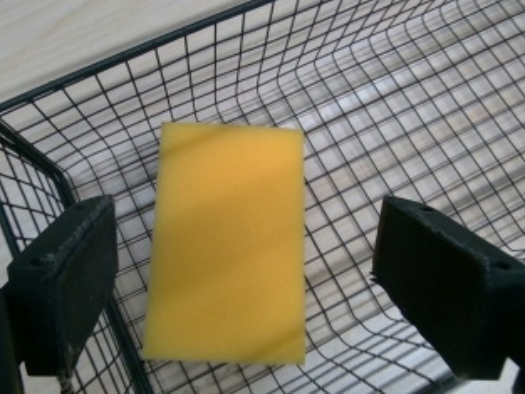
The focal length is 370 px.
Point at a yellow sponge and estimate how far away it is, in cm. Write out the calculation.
Location: (225, 287)
Edges: (223, 361), (233, 125)
Size in the image = √((233 - 223)² + (361 - 125)²) = 236 px
True size ≈ 10.6 cm
Distance = focal length · true size / size in the image = 370 · 10.6 / 236 = 16.6 cm
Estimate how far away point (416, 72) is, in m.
0.221
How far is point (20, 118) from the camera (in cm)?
21.3
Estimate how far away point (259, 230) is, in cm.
16.4
